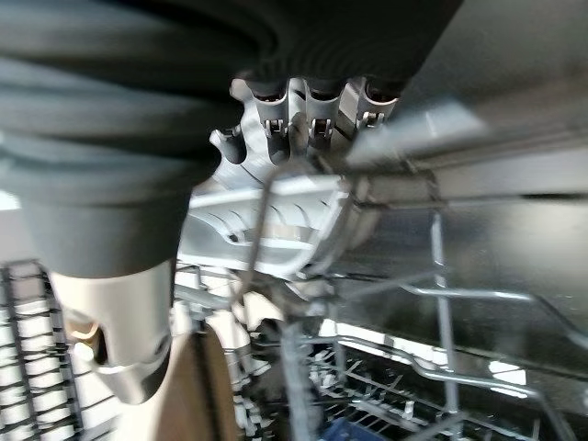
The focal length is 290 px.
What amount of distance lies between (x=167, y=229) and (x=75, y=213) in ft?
0.05

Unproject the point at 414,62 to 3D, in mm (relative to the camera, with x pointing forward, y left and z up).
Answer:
(79, -36, 46)

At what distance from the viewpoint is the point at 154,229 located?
0.06m

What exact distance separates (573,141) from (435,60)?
0.07 m

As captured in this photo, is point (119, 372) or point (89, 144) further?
point (119, 372)

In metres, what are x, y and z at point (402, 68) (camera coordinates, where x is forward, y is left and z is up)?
(0.082, -0.034, 0.046)

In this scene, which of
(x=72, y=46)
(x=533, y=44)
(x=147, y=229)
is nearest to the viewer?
(x=72, y=46)

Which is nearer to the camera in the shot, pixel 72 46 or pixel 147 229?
pixel 72 46

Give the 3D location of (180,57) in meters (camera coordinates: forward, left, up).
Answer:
(0.042, 0.014, 0.025)

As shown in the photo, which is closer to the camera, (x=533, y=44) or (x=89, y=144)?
(x=89, y=144)

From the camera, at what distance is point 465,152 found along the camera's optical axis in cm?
14.9

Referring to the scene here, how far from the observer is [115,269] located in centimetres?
6.0

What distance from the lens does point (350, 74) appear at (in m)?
0.08

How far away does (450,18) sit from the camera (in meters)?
0.07

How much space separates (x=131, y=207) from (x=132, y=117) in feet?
0.05

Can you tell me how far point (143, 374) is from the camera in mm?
81

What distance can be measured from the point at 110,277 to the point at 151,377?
39mm

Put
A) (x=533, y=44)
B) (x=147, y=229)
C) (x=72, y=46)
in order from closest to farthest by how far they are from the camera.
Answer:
(x=72, y=46) → (x=147, y=229) → (x=533, y=44)

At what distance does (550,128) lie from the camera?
12.6cm

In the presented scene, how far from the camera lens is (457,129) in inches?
5.49

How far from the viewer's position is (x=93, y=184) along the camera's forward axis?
4.7cm

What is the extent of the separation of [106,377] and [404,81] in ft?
0.41

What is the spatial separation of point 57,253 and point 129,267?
0.041 ft
